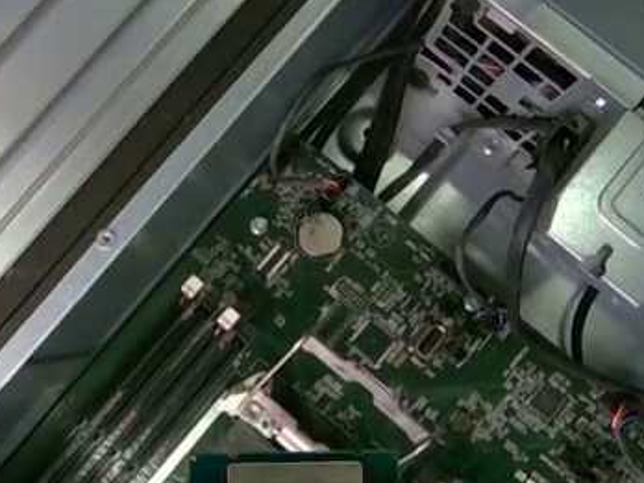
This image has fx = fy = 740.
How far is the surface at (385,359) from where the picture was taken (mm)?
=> 330 mm
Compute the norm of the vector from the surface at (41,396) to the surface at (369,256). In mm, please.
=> 155 mm
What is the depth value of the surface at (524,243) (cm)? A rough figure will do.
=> 27 cm
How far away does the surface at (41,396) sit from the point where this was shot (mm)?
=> 296 mm
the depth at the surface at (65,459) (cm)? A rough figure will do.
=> 31 cm
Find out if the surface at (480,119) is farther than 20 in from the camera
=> no
